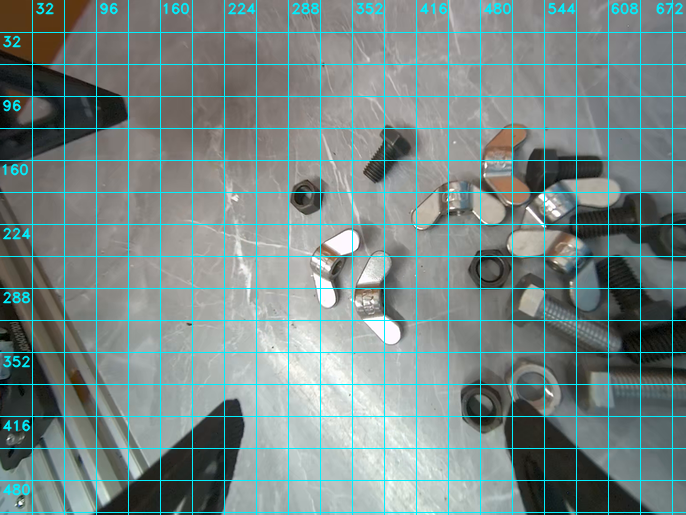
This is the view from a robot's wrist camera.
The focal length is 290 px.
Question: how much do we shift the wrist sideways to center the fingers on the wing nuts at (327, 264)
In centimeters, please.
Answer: left 2.8 cm

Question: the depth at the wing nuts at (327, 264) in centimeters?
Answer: 19.3 cm

